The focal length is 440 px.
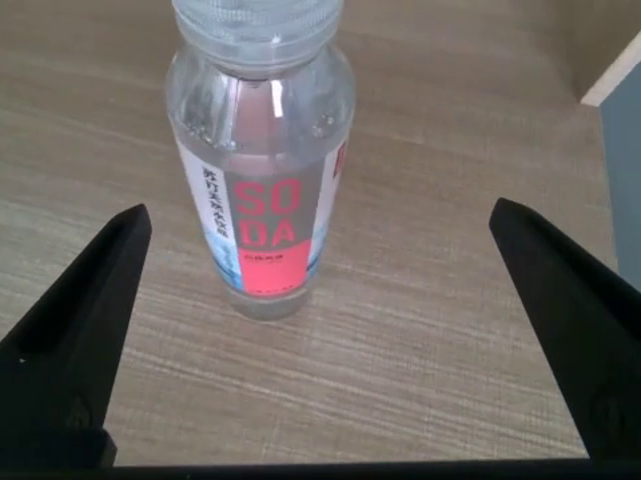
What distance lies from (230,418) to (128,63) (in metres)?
0.27

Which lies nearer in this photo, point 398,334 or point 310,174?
point 310,174

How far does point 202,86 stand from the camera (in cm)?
10.6

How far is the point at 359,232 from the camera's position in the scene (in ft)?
0.92

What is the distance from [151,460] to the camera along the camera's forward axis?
0.691ft

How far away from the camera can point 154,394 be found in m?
0.22

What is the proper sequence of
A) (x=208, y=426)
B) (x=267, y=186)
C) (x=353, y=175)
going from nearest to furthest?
(x=267, y=186) → (x=208, y=426) → (x=353, y=175)

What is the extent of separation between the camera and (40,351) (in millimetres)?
69

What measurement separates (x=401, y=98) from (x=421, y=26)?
0.09 m

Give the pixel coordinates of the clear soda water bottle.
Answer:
(259, 160)

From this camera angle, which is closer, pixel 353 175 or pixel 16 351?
pixel 16 351

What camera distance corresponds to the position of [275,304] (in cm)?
23.1

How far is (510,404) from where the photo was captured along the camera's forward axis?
24.3cm

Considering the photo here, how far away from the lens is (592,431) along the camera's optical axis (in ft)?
0.28

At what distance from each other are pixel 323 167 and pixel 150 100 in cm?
24.1

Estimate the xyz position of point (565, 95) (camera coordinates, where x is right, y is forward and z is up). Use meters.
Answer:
(0.191, 0.356, 0.114)

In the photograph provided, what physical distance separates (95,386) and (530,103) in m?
0.36

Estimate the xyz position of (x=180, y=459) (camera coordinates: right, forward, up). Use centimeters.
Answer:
(-7.0, 21.2, -11.0)
